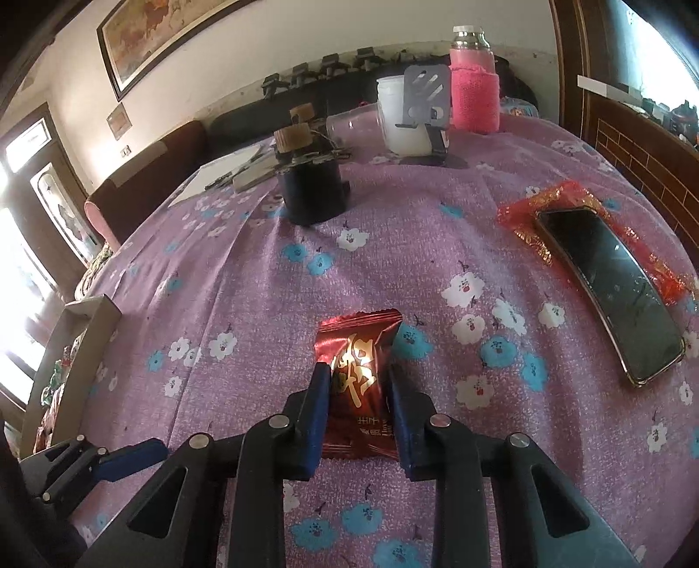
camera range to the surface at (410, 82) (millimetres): 219
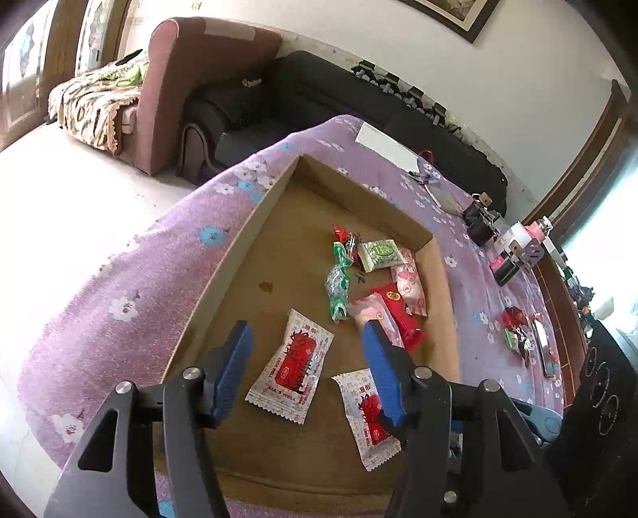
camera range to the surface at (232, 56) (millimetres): 926
